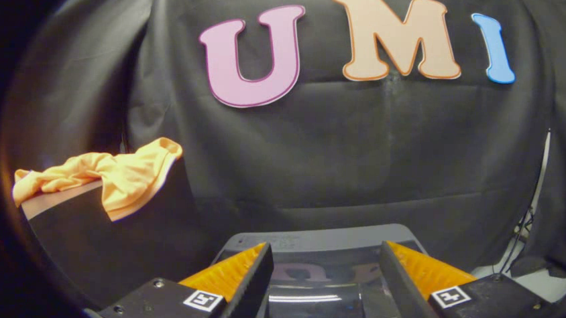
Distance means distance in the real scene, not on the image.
distance from the spot at pixel <381, 85> to the spot at pixel <491, 207> ... 26.3 in.
the spot at pixel <491, 207> observed depth ... 20.2 in.
range to the spot at pixel <324, 13> ... 19.6 in.
distance from camera to the spot at pixel <224, 29> ... 22.0 in.
the spot at pixel <390, 75> depth ... 20.1 in.
distance from camera to the spot at pixel <414, 113> ... 20.5 in.
